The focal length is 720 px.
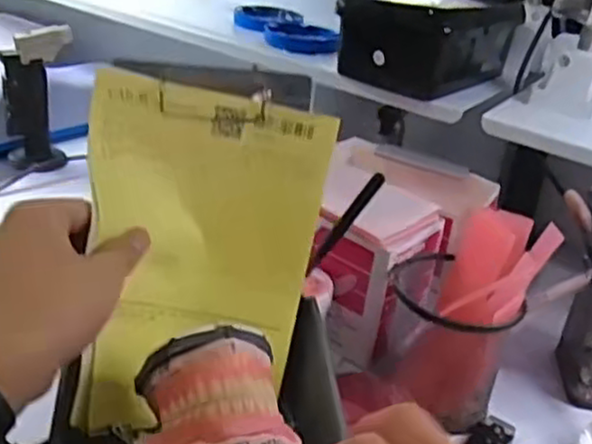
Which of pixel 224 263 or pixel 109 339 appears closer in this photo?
pixel 109 339

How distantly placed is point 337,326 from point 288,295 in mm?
107

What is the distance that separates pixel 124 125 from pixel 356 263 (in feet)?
0.652

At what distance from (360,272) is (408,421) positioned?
24.2 centimetres

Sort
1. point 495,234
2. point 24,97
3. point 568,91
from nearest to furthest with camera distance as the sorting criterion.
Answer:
point 495,234 → point 568,91 → point 24,97

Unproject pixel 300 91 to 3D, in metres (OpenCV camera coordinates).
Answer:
(0.003, -0.083, 0.461)

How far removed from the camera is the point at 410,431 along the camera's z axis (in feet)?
0.962

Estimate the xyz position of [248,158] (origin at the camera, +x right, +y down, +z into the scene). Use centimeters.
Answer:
(-3.0, -4.0, 45.9)

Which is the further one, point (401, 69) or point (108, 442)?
point (401, 69)

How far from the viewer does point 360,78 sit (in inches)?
26.39

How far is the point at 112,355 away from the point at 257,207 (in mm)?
127

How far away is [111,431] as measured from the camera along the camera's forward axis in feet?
1.338

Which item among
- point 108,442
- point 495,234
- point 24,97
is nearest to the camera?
point 108,442

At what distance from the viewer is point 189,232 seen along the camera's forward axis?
458mm

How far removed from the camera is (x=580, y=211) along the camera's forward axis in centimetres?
56.7

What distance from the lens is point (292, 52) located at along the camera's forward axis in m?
0.742

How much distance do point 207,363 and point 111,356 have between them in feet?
0.279

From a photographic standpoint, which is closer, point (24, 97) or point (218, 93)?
point (218, 93)

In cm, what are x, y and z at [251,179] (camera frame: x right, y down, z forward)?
(-2.9, -2.7, 46.2)

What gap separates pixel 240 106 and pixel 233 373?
6.87 inches

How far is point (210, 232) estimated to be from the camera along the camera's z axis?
463 mm

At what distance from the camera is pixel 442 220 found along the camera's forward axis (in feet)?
1.863

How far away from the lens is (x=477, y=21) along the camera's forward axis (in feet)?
2.310
